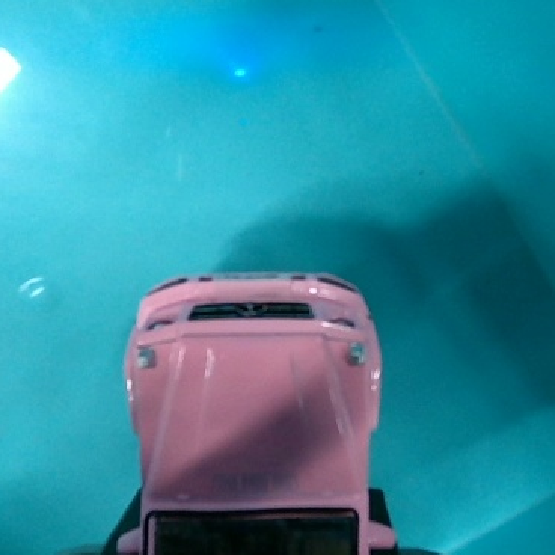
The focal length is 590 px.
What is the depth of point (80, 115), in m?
0.14
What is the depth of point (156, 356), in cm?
10.7
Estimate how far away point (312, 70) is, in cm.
14.0
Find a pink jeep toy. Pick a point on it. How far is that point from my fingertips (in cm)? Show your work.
Where the fingertips would meet: pixel (264, 517), depth: about 16.4 cm
Pink jeep toy: pixel (254, 370), depth: about 10.8 cm
Ahead = object depth - fingertip depth = 10.8 - 16.4 = -5.6 cm
Right of the fingertips: about 0.2 cm
Down from the fingertips: about -4.8 cm
Total distance = sqrt(ahead^2 + right^2 + down^2) = sqrt((-5.6)^2 + 0.2^2 + (-4.8)^2) = 7.4 cm
